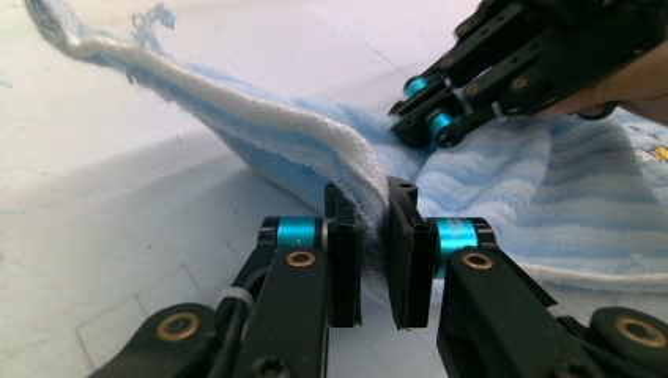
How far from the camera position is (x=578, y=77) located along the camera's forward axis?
149 millimetres

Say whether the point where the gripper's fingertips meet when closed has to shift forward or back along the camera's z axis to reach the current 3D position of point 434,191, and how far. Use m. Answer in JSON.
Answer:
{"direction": "forward", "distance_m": 0.056}

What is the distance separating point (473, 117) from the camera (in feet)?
0.57

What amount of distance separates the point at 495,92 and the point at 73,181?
203 millimetres

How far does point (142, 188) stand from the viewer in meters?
0.16

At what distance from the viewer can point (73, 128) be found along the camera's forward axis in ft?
0.56

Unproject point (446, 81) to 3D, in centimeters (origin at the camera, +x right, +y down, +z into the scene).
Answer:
(6.4, -5.9, 19.0)

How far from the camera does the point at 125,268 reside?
13.3 cm

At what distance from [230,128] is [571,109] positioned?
0.17m

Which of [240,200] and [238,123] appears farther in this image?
[240,200]

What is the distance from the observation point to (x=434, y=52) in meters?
0.32

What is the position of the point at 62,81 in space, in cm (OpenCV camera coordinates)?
(-15.3, -6.0, 19.1)

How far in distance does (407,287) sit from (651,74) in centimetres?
16.9

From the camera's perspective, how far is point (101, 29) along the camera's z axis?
0.757 feet

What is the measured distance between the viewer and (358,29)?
0.32m

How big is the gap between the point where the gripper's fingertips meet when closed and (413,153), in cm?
9.5

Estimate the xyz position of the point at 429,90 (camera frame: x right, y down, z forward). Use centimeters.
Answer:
(5.4, -5.5, 19.2)

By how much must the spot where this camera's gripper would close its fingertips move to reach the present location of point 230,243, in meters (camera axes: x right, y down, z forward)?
(-0.056, 0.018, 0.038)

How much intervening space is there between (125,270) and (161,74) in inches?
3.20

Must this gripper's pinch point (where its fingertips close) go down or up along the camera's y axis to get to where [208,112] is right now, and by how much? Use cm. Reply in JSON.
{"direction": "up", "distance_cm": 2.9}

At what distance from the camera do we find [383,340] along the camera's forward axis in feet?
0.45

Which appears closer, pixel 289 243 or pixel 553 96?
pixel 289 243

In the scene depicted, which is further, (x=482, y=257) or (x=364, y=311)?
(x=364, y=311)

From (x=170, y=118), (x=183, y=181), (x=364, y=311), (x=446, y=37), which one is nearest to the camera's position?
(x=364, y=311)

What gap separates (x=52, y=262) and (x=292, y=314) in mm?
124

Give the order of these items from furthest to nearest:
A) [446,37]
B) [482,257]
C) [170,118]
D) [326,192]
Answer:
[446,37]
[170,118]
[326,192]
[482,257]
